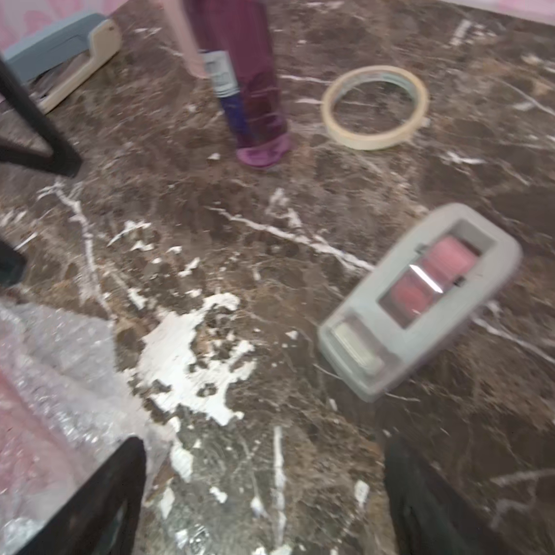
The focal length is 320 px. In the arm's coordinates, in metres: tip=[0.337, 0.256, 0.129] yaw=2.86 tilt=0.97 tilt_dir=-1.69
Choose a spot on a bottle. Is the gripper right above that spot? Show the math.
Bottle: at (223, 4)
Where the gripper would land: (308, 455)
Offset right in the image ≈ -0.025 m
Offset up in the image ≈ 0.221 m
Image right, in the arm's axes = (cos(yaw), sin(yaw)) = (cos(2.86), sin(2.86)) = (-0.961, 0.278)
Image up, in the arm's axes = (-sin(yaw), cos(yaw)) = (-0.278, -0.961)
Move = offset right · image right + offset up · image up = -0.025 · (-0.961, 0.278) + 0.221 · (-0.278, -0.961) = (-0.037, -0.219) m
New position = tip + move = (0.337, 0.256) + (-0.037, -0.219) = (0.300, 0.037) m
Length of the move = √((-0.037)² + (-0.219)²) = 0.222 m
Lined up (within 0.02 m)? 0.222 ≥ 0.02, so no
